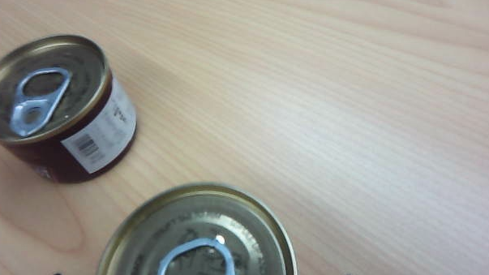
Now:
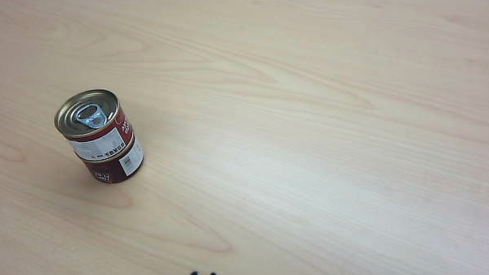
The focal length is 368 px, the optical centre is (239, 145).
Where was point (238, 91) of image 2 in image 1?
[356, 13]
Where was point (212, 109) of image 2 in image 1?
[297, 48]
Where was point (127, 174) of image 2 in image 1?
[91, 171]
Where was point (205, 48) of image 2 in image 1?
out of view
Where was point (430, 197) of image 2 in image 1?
out of view
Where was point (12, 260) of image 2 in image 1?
out of view
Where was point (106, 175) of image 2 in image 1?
[40, 169]
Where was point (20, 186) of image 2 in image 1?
out of view
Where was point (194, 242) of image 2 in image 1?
out of view
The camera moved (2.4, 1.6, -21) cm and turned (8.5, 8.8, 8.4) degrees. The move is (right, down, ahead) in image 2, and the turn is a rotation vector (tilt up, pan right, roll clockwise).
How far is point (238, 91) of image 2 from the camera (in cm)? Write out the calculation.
In image 1: (356, 13)
Lens distortion: small
Without the rotation = (356, 13) rotated by (-8.5, -8.8, -8.4) degrees = (278, 65)
Shift in x = 278 - 238 = 40 px
Pixels from centre = 278 - 239 = 39 px
Depth = (focal length · move right - pixels from centre · move ahead) / shift = (368 · 2.4 - 39 · (-21)) / 40 = (883.2 - (-819)) / 40 = 1702.2 / 40 = 42.6 cm
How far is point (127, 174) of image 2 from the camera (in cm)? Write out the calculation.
In image 1: (91, 171)
Lens distortion: small
Without the rotation = (91, 171) rotated by (-8.5, -8.8, -8.4) degrees = (26, 260)
Shift in x = 26 - 127 = -101 px
Pixels from centre = 26 - 239 = -213 px
Depth = (focal length · move right - pixels from centre · move ahead) / shift = (368 · 2.4 - (-213) · (-21)) / (-101) = (883.2 - 4473) / (-101) = -3589.8 / (-101) = 35.5 cm
